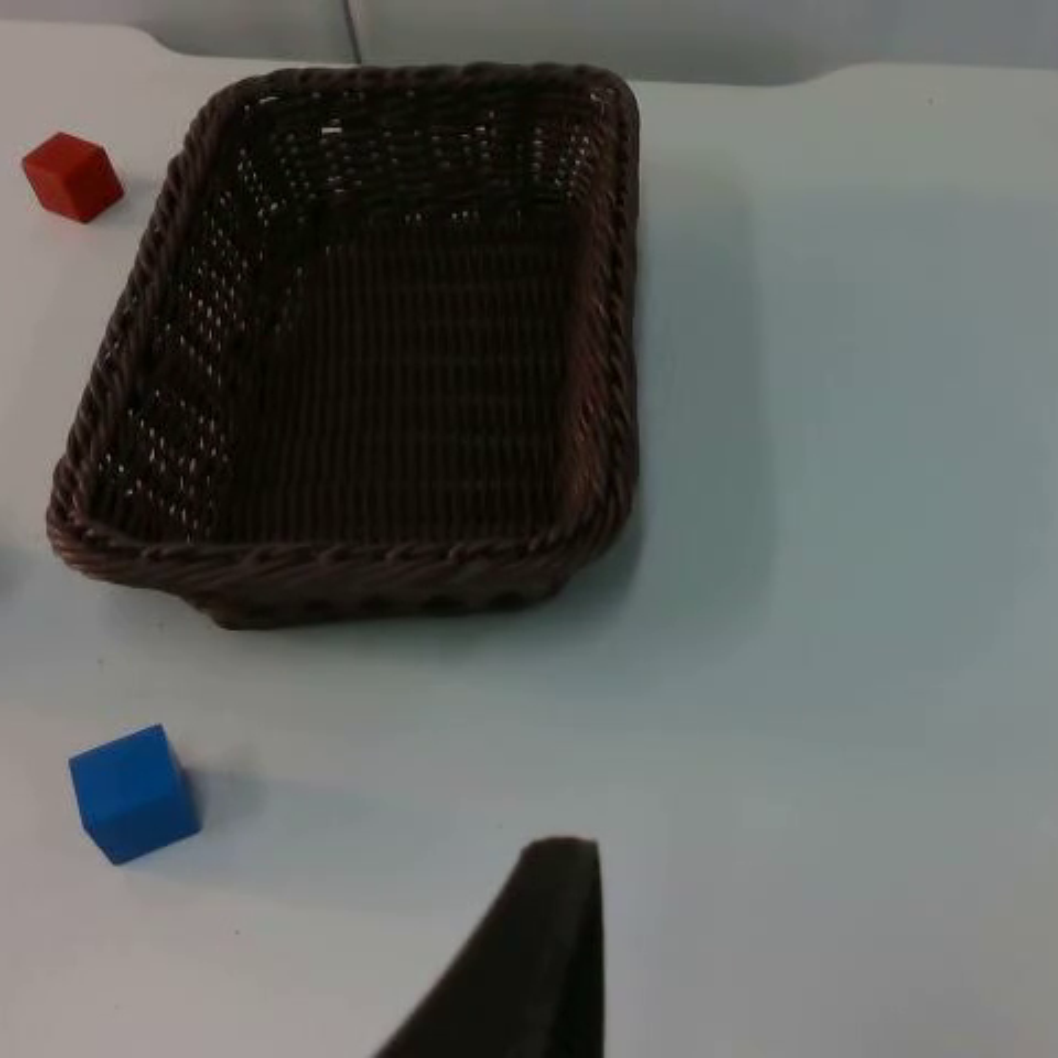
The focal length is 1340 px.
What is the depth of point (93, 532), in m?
0.431
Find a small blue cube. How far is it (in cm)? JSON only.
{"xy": [135, 796], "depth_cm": 41.7}
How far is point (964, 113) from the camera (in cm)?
69.1
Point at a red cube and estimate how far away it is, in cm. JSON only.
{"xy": [73, 175], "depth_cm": 63.8}
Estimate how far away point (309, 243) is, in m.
0.624
